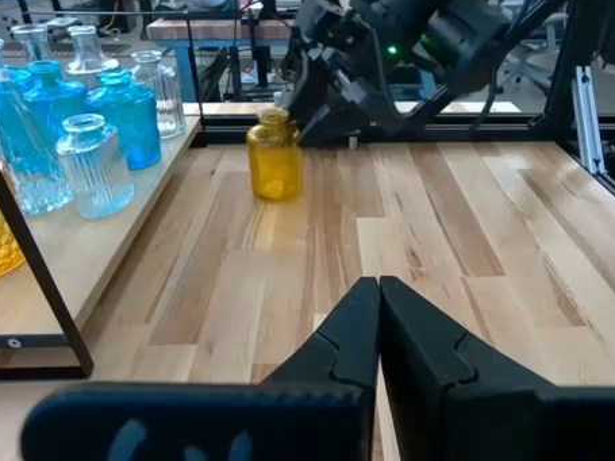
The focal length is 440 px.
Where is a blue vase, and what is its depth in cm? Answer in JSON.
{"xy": [120, 100], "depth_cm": 44.1}
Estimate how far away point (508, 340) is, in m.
0.34
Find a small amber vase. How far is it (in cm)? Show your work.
Pixel: (272, 137)
Edge pixels: (269, 110), (279, 198)
Size in the image = √((279 − 269)² + (198 − 110)²) = 89 px
Actual size ≈ 10.1 cm
Distance from the camera = focal length × actual size / size in the image = 440 × 10.1 / 89 = 49.9 cm
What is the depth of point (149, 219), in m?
0.48
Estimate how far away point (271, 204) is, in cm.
50.7
